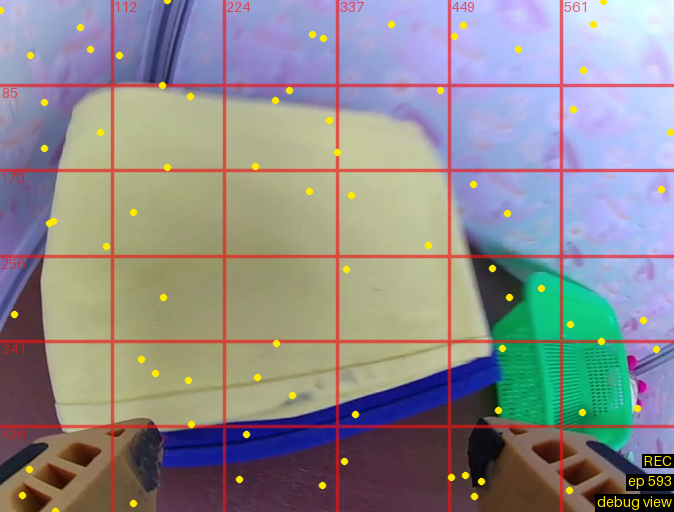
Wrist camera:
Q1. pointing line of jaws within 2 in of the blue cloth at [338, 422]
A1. nope

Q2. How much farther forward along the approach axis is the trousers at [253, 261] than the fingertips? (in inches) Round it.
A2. 6

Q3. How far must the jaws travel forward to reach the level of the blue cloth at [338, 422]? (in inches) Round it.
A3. 4

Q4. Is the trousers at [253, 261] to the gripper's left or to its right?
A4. left

